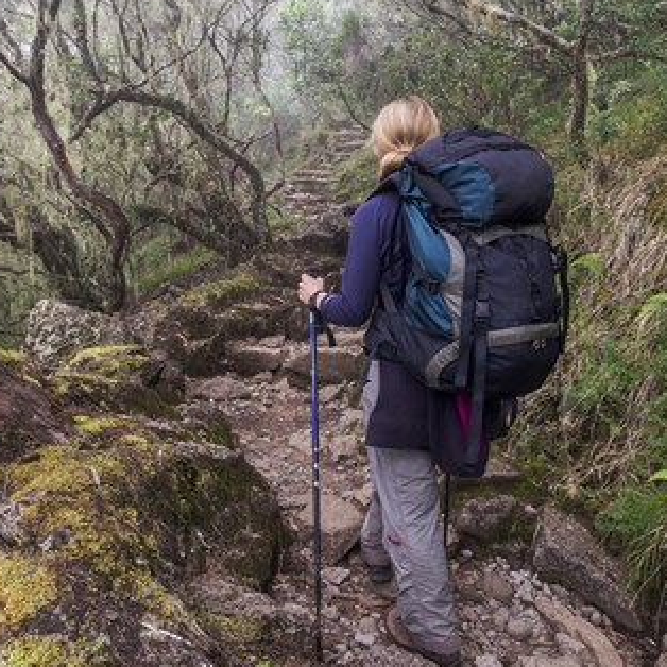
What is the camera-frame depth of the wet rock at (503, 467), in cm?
388.3
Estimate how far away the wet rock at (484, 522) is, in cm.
361.1
